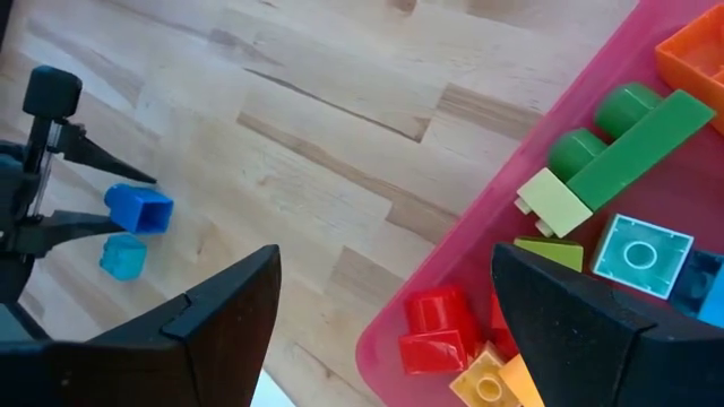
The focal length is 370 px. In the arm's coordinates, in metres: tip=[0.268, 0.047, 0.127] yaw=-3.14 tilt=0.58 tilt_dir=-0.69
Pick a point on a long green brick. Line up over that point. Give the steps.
Long green brick: pixel (628, 135)
Going straight down, the gripper lands at: (476, 231)
Offset right in the image ≈ 0.075 m
Offset up in the image ≈ 0.051 m
Image right, in the arm's axes = (cos(yaw), sin(yaw)) = (cos(-3.14), sin(-3.14)) = (-1.000, -0.002)
Image up, in the arm's axes = (-sin(yaw), cos(yaw)) = (0.002, -1.000)
Move = offset right × image right + offset up × image up = 0.075 × (-1.000, -0.002) + 0.051 × (0.002, -1.000) = (-0.075, -0.051) m
New position = tip + move = (0.268, 0.047) + (-0.075, -0.051) = (0.193, -0.004) m
Length of the move = √((-0.075)² + (-0.051)²) = 0.091 m
Lined up before moving (within 0.02 m)? 0.091 ≥ 0.02, so no
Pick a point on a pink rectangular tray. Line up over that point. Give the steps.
Pink rectangular tray: pixel (454, 271)
Going straight down, the gripper lands at: (476, 231)
Offset right in the image ≈ -0.013 m
Offset up in the image ≈ -0.026 m
Image right, in the arm's axes = (cos(yaw), sin(yaw)) = (cos(-3.14), sin(-3.14)) = (-1.000, -0.002)
Image up, in the arm's axes = (-sin(yaw), cos(yaw)) = (0.002, -1.000)
Move = offset right × image right + offset up × image up = -0.013 × (-1.000, -0.002) + (-0.026) × (0.002, -1.000) = (0.013, 0.026) m
New position = tip + move = (0.268, 0.047) + (0.013, 0.026) = (0.281, 0.073) m
Length of the move = √(0.013² + 0.026²) = 0.029 m
Lined up before moving (within 0.02 m)? 0.029 ≥ 0.02, so no
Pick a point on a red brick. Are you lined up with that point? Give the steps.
Red brick: pixel (436, 328)
Going straight down, the gripper lands at: (476, 231)
Offset right in the image ≈ -0.010 m
Offset up in the image ≈ -0.045 m
Image right, in the arm's axes = (cos(yaw), sin(yaw)) = (cos(-3.14), sin(-3.14)) = (-1.000, -0.002)
Image up, in the arm's axes = (-sin(yaw), cos(yaw)) = (0.002, -1.000)
Move = offset right × image right + offset up × image up = -0.010 × (-1.000, -0.002) + (-0.045) × (0.002, -1.000) = (0.010, 0.045) m
New position = tip + move = (0.268, 0.047) + (0.010, 0.045) = (0.278, 0.092) m
Length of the move = √(0.010² + 0.045²) = 0.046 m
Lined up (within 0.02 m)? 0.046 ≥ 0.02, so no
